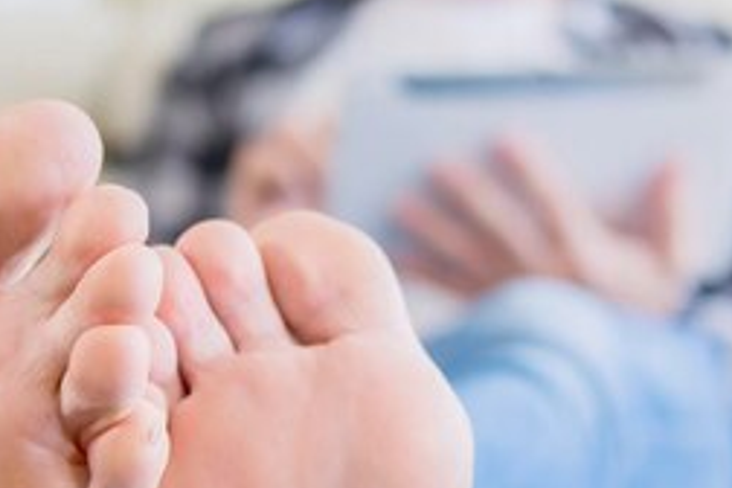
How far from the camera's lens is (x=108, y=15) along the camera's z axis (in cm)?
177

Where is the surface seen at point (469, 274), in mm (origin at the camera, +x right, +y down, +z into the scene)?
(69, 21, 1290)

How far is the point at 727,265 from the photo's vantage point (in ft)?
4.51

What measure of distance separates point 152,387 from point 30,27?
110 cm

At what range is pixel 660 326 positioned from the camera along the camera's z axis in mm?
1127

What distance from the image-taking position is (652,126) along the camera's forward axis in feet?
4.22

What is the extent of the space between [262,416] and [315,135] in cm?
69

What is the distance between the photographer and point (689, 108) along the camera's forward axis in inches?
50.5

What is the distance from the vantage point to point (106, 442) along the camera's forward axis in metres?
0.62

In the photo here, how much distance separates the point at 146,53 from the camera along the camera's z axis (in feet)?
5.51

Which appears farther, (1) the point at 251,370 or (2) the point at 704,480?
(2) the point at 704,480

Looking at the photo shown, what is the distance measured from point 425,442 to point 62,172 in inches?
6.3

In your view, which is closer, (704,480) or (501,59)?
(704,480)

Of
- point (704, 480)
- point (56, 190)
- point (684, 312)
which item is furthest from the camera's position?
point (684, 312)

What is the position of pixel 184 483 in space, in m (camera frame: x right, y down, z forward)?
(-0.06, 0.08, 0.69)

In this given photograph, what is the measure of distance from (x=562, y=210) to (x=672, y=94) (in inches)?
4.5

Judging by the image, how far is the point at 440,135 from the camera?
128 cm

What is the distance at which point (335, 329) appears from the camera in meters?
0.73

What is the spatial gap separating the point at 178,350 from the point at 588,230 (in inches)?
23.4

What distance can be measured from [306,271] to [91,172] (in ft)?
0.30

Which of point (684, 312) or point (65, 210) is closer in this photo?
point (65, 210)

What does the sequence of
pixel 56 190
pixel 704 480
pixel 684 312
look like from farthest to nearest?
pixel 684 312, pixel 704 480, pixel 56 190

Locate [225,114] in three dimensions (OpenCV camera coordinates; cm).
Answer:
(-11, -10, 154)
